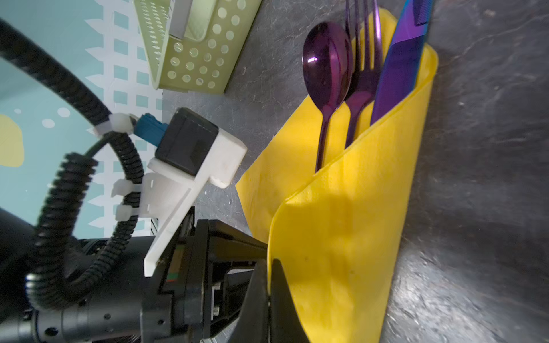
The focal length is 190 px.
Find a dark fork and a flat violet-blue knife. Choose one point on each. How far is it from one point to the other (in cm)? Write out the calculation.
Dark fork: at (366, 81), depth ~ 12.6 cm
Flat violet-blue knife: at (401, 68), depth ~ 11.1 cm
Offset across the image ~ 1.3 cm
Depth offset = 12.6 - 11.1 = 1.5 cm
Distance = sqrt(offset across the image**2 + depth offset**2) = sqrt(1.3**2 + 1.5**2) = 2.0 cm
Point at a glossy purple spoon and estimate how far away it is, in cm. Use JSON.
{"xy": [326, 65], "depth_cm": 12.9}
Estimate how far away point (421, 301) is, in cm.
10.6
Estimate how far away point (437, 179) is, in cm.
10.2
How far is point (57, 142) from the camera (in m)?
0.462
